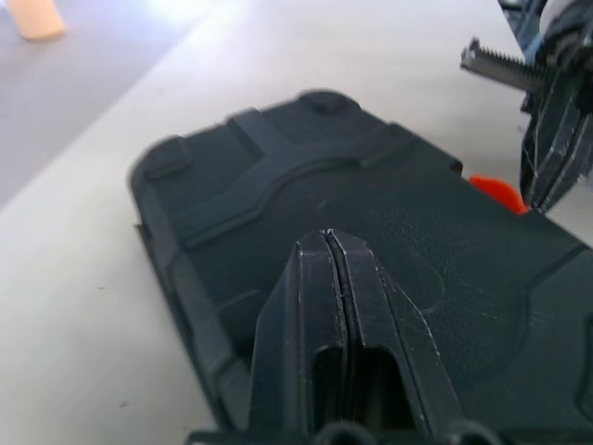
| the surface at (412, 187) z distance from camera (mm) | 148 |
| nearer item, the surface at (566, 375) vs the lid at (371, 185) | surface at (566, 375) |
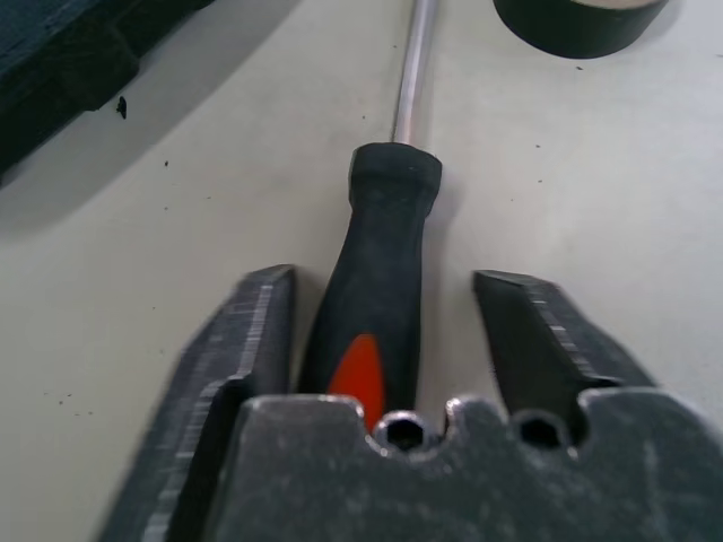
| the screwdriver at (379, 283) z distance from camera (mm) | 95 |
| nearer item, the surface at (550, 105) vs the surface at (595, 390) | surface at (595, 390) |
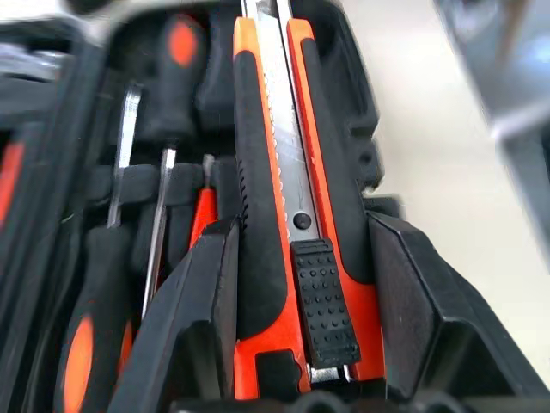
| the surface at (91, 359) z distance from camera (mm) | 119 |
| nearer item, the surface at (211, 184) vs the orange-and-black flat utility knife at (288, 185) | orange-and-black flat utility knife at (288, 185) |
